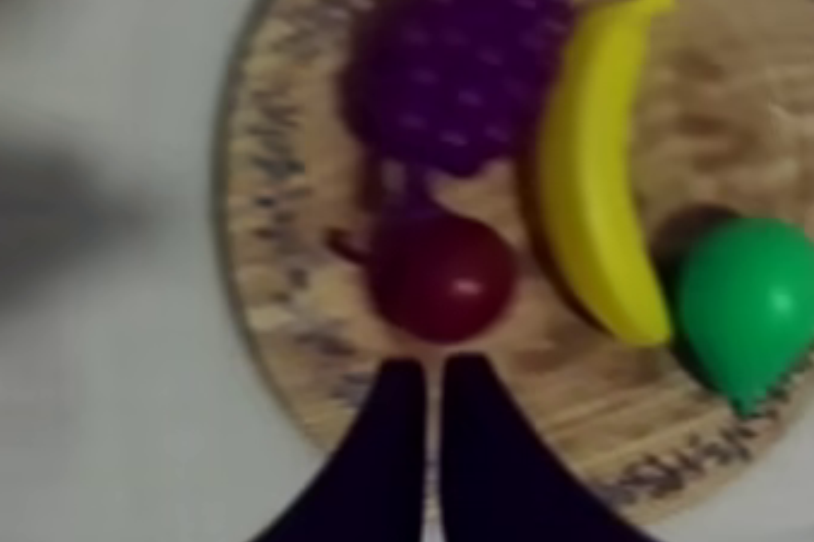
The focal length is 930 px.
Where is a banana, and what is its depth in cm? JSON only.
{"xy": [584, 128], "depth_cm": 35.6}
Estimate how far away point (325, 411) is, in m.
0.36
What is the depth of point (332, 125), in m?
0.36
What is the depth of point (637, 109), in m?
0.40
